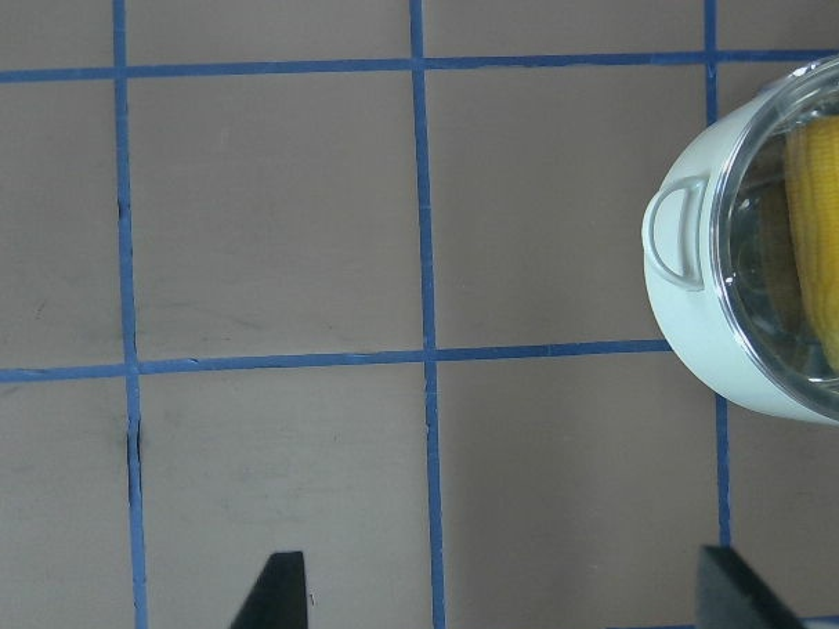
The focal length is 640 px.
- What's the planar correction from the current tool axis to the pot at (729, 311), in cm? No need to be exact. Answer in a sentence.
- The in-plane displacement from the gripper axis to the pot at (729, 311) amounts to 16 cm right and 5 cm up.
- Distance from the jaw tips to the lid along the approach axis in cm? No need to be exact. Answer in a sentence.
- Ignoring sideways offset, the lid is ahead of the fingertips along the tool axis by 31 cm.
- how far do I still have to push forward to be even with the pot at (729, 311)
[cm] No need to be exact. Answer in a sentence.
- In the gripper's forward direction, the gap from the tips to the pot measures 24 cm.
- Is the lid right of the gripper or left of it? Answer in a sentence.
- The side of the gripper that the lid is on is the right.
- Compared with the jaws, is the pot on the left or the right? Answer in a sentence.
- From the hand's current position, the pot is to the right.
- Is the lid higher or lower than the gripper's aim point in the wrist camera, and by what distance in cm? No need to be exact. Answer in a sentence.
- According to the wrist camera, the lid sits relative to the claw's center line at 10 cm up.
